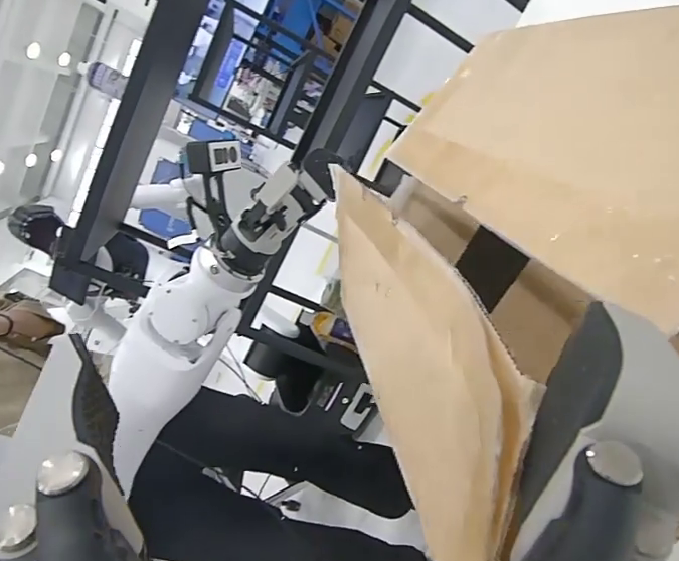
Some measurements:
<question>Less than 5 in between the lens and the spot at pixel (x=550, y=294)? Yes or no?</question>
<answer>no</answer>
<question>What is the distance between the camera and the spot at pixel (x=641, y=414)? Round it.</question>
<answer>3 in</answer>
<question>Depth estimate for the spot at pixel (x=480, y=113), please. Round it.</question>
<answer>12 in</answer>
<question>Where along the depth axis is the spot at pixel (x=552, y=343), counting from the camera? Round it.</question>
<answer>8 in</answer>
<question>Camera distance of the spot at pixel (x=1, y=383)? Round it.</question>
<answer>32 in</answer>
